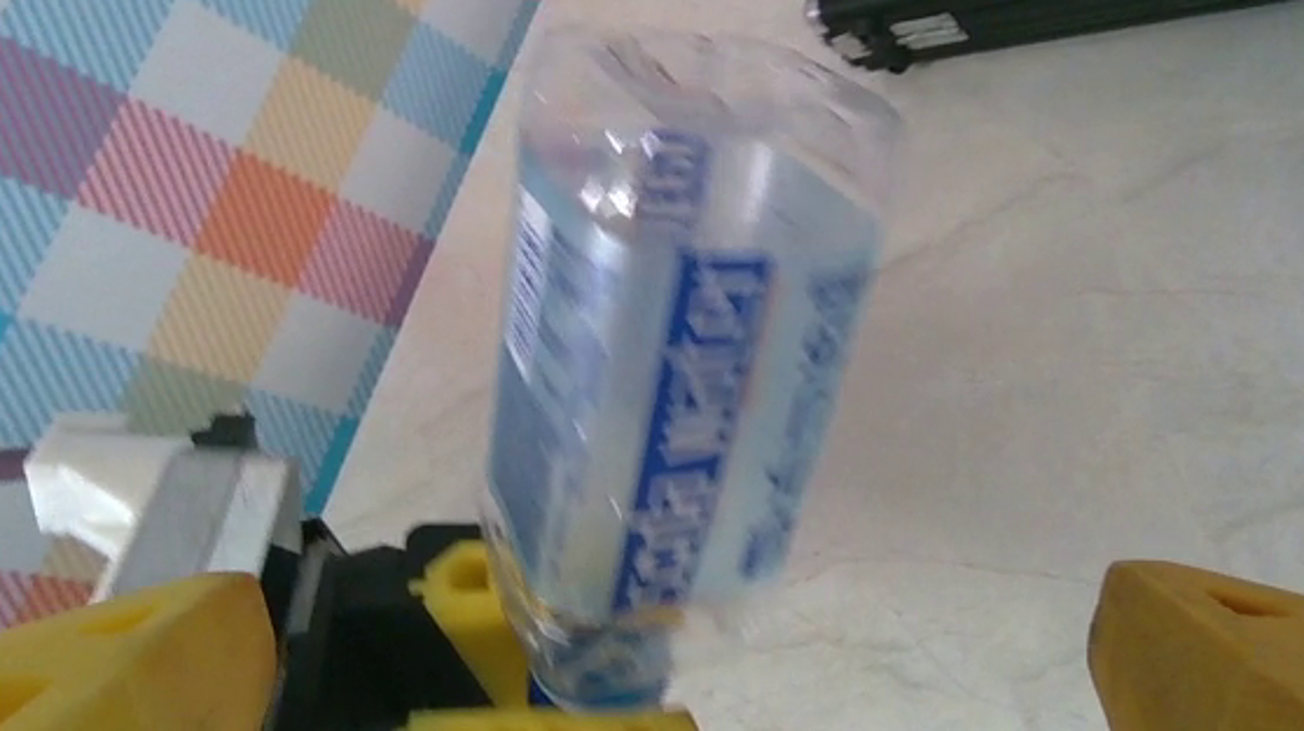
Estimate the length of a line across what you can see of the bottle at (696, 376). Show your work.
Physical size ~ 6.0 cm
Edge pixels: (499, 355), (838, 392)
Apparent size = sqrt((838 - 499)**2 + (392 - 355)**2) = 341 px
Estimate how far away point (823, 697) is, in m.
0.404
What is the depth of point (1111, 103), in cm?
41.8
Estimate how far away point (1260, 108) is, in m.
0.373
